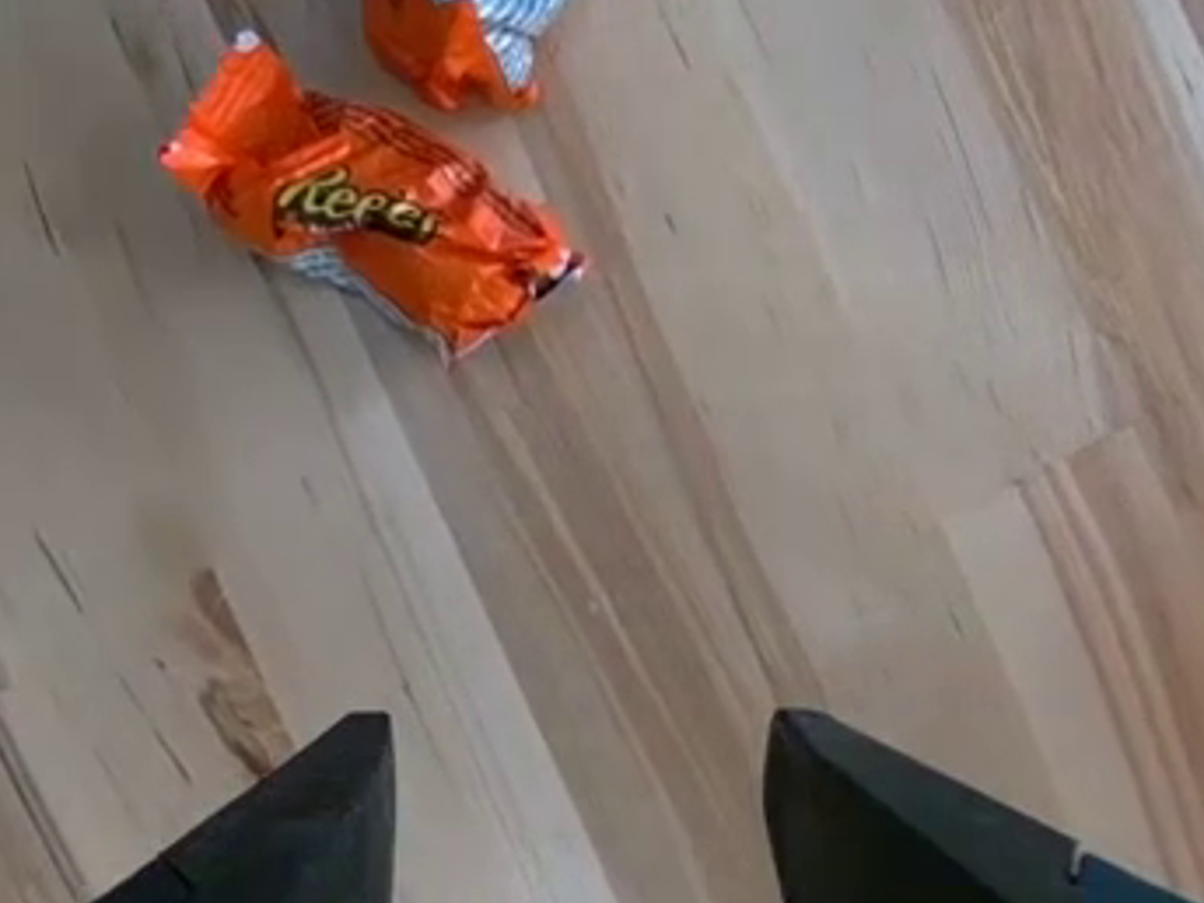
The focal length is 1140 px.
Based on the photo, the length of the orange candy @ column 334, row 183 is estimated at 7 cm.
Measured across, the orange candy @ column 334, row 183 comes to 3 cm.
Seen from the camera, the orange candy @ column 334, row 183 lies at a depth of 20 cm.
